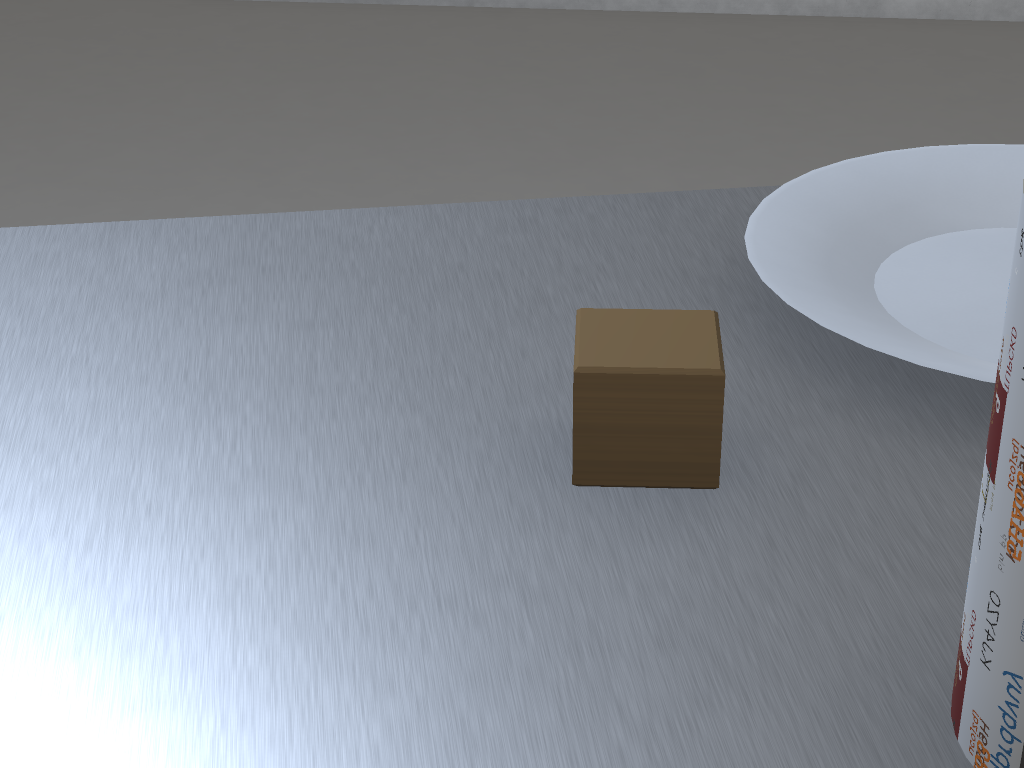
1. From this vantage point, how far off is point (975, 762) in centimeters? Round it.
35
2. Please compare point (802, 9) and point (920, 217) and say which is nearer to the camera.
point (920, 217)
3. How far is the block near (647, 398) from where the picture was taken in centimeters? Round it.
44
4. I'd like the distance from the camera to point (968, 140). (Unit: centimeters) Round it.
313
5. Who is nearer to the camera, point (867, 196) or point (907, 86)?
point (867, 196)
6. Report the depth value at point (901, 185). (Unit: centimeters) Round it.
61
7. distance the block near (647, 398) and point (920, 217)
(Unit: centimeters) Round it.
20
